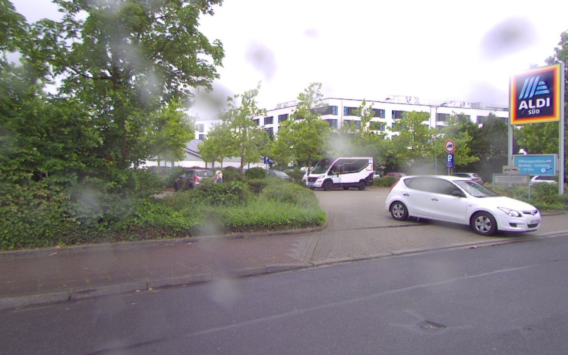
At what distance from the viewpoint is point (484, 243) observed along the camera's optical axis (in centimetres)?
967

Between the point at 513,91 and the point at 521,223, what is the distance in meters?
11.6

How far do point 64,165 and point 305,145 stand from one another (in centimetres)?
2929

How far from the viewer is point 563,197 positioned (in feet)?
59.9

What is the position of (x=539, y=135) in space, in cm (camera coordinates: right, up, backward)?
(1673, 270, -2805)

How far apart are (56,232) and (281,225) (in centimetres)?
493

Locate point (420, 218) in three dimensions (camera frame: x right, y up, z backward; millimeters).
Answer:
(4249, -1234, -13171)

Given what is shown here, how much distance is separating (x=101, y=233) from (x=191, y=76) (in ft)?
16.1

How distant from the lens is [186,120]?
99.3 feet

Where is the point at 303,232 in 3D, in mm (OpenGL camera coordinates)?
(451, -1269, -9723)

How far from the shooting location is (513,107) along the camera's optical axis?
66.5 feet

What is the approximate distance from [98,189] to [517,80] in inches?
782

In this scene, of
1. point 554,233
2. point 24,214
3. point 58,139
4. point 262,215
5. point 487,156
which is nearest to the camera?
point 24,214

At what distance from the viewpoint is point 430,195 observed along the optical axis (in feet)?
40.6

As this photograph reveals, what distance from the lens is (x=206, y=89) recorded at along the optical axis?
11042 mm

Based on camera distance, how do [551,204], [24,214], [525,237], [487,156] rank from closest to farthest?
[24,214] → [525,237] → [551,204] → [487,156]

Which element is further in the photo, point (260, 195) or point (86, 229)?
point (260, 195)

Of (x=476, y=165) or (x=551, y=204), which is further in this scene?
(x=476, y=165)

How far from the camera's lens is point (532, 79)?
19.7 metres

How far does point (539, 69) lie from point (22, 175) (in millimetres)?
21179

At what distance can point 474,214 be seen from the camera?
11.5 m

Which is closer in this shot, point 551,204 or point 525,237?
point 525,237

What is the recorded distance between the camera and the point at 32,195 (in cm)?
690
